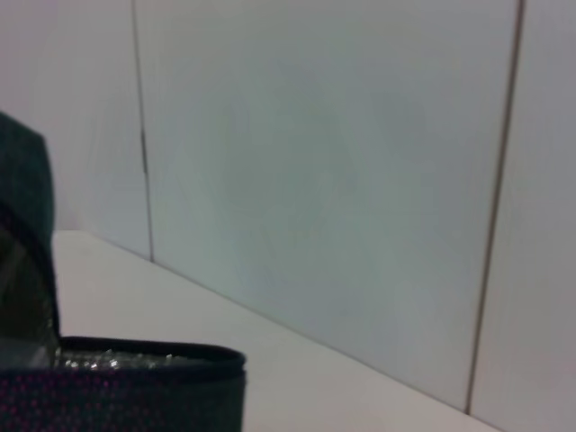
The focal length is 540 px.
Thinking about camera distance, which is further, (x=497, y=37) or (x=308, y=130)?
(x=308, y=130)

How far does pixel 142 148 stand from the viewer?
23.08 inches

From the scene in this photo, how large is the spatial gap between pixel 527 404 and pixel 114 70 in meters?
0.49

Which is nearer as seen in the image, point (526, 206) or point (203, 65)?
point (526, 206)

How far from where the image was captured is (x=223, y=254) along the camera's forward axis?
552 millimetres

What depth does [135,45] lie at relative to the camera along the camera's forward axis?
541 millimetres

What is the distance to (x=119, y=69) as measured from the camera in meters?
0.57

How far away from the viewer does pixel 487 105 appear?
34.1 centimetres

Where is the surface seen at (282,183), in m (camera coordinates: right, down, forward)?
(-0.011, -0.030, 0.471)

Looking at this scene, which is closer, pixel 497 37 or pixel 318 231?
pixel 497 37

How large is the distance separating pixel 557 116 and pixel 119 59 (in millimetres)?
428

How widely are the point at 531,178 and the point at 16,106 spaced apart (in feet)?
2.18

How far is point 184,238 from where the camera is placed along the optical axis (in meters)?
0.59

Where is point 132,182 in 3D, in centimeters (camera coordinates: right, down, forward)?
(-18.2, -4.0, 61.7)

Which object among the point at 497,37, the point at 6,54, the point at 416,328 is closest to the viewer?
the point at 497,37

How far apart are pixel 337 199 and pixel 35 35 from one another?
0.46m

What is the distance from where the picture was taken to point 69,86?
63.9 cm

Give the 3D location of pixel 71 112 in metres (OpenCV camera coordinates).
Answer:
(-0.264, -0.125, 0.652)

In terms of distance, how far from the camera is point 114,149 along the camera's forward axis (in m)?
0.62

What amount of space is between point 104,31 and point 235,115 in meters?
0.19

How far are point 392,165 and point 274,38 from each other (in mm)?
139

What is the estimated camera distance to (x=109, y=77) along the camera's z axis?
58.4cm

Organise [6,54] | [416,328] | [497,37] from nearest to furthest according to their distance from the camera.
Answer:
[497,37]
[416,328]
[6,54]
